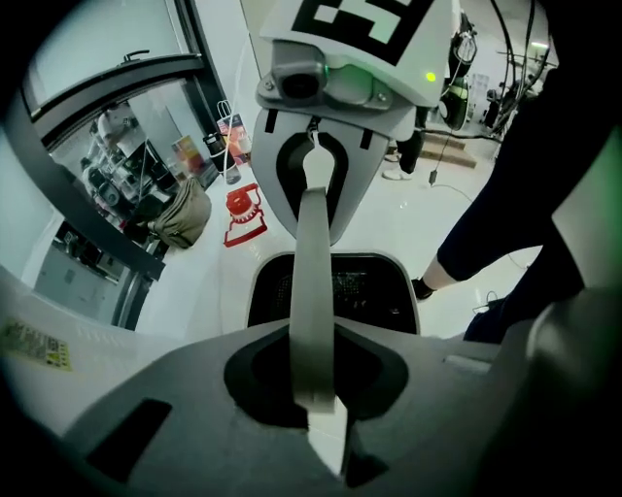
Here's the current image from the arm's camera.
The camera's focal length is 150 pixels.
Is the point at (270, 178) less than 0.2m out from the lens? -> yep
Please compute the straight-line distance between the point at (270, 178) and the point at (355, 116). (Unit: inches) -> approximately 2.9in
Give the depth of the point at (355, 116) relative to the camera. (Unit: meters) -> approximately 0.074m
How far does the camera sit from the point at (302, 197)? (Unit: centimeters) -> approximately 11.4cm
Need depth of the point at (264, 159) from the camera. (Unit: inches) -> approximately 3.8in
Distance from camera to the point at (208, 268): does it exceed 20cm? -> yep
